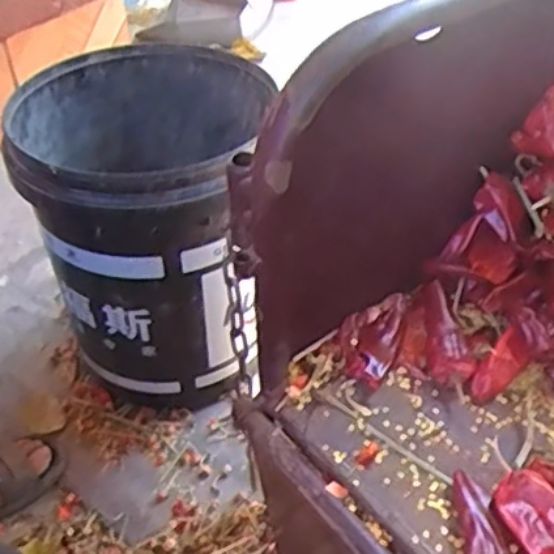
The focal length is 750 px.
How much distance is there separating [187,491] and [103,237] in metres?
0.329

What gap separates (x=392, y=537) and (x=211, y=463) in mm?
535

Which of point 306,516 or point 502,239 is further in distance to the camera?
point 306,516

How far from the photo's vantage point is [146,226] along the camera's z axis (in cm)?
75.0

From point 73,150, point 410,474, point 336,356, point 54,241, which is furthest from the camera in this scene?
point 73,150

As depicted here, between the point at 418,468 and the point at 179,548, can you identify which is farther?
the point at 179,548

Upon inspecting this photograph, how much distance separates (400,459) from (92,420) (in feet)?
2.035

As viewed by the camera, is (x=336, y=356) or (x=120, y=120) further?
(x=120, y=120)

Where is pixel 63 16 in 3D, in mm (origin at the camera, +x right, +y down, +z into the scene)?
(-384, -468, 1351)

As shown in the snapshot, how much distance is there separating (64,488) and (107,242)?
337 millimetres

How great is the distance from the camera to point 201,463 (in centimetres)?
91.3

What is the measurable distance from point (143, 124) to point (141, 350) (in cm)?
30.2

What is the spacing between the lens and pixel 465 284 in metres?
0.517

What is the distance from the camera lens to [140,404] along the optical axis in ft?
3.191

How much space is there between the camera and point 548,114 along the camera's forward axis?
48.3cm

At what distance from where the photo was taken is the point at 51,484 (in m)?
0.918

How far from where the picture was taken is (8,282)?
115.9 centimetres

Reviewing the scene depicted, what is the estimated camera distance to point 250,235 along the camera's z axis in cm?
39.9

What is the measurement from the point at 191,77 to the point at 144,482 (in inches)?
20.03

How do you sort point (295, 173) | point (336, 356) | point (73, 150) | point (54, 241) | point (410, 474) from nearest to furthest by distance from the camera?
1. point (295, 173)
2. point (410, 474)
3. point (336, 356)
4. point (54, 241)
5. point (73, 150)

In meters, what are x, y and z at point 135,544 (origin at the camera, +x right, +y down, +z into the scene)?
(-0.162, 0.306, 0.861)

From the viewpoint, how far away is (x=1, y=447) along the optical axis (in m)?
0.935

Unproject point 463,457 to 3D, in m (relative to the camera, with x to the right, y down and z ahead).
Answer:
(0.108, 0.105, 0.432)
